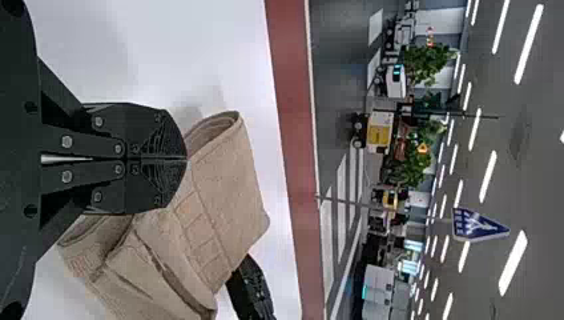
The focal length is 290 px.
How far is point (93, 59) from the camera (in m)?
0.21
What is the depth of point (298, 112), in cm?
304.4
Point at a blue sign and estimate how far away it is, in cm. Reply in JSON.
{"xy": [472, 224], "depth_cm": 289.1}
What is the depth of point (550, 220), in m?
3.43
